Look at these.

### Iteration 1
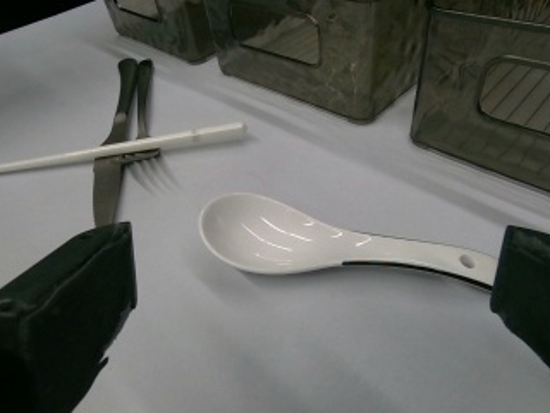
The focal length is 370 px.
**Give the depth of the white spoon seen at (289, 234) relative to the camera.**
roughly 6.9 inches


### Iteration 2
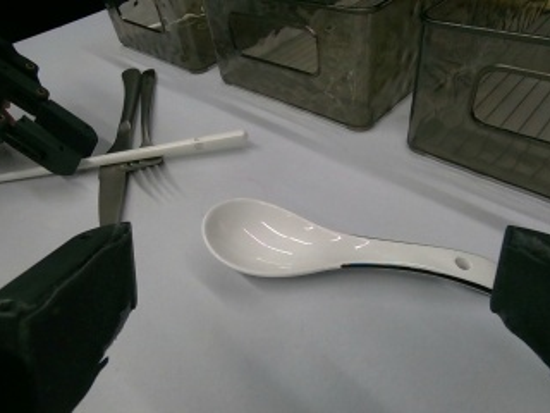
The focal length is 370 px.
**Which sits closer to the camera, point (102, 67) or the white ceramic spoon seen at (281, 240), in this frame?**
the white ceramic spoon seen at (281, 240)

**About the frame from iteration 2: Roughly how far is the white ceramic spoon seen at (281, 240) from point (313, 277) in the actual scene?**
roughly 0.9 inches

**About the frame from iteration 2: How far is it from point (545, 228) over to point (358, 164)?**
roughly 3.8 inches

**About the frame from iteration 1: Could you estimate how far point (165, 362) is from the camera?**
roughly 5.9 inches

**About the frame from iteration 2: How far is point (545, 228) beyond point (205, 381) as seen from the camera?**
roughly 1.0 inches

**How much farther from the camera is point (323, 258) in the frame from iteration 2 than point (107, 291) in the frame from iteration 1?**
3.7 inches

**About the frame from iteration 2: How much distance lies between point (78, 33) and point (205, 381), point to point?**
roughly 18.9 inches

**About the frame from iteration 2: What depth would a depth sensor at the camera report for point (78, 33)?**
roughly 18.3 inches

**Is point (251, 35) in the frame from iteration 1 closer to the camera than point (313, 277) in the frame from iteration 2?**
nope

